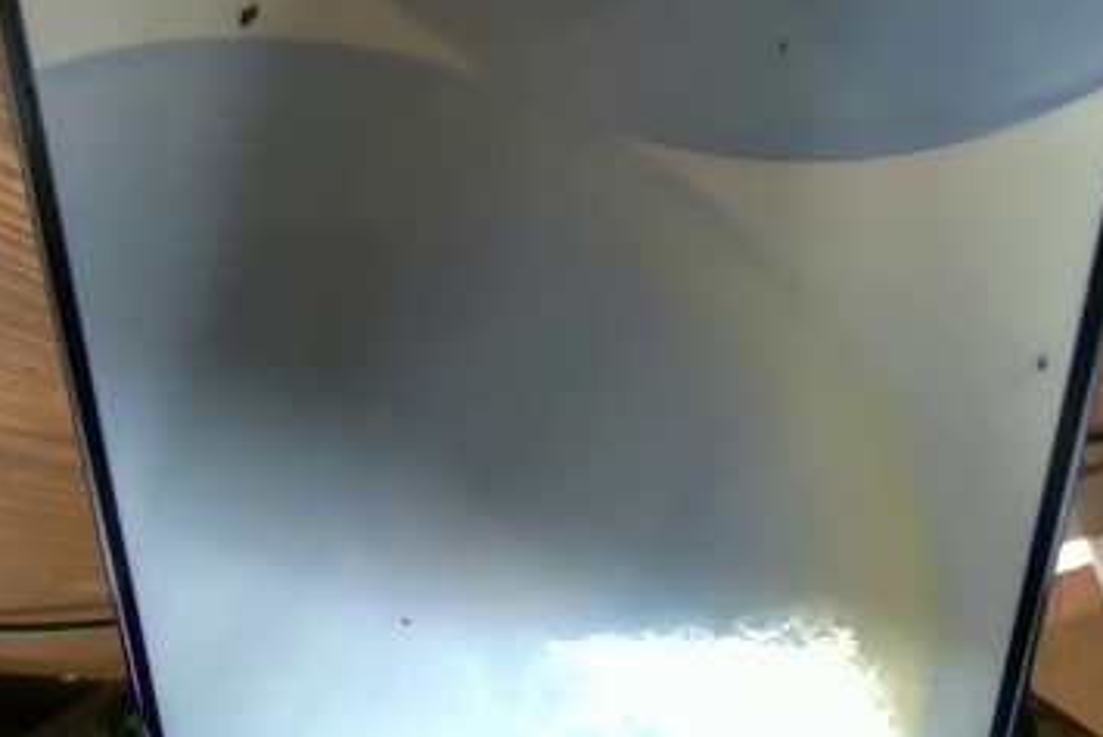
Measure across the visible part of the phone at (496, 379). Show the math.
True span ≈ 7.2 cm
Endpoints: (69, 379), (1095, 379)
Span in the image = 1095 − 69 = 1026 px
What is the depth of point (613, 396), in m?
0.071
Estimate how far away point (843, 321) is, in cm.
6.8
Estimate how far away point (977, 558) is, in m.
0.075
